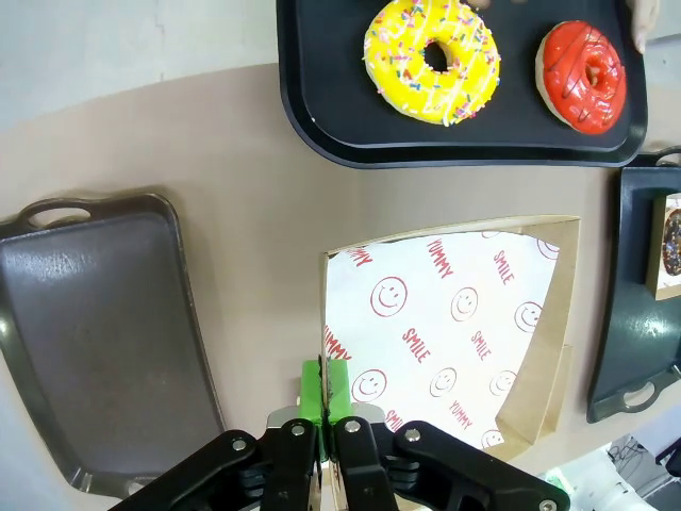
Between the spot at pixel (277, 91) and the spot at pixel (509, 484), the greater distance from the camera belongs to the spot at pixel (277, 91).
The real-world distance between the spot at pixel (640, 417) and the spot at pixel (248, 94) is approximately 815 millimeters.
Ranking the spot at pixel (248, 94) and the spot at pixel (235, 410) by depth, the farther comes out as the spot at pixel (235, 410).
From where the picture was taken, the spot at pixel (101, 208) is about 327 millimeters away.
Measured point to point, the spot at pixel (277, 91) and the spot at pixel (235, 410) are 342 millimeters apart.
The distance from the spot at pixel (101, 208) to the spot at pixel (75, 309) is 123 millimeters.
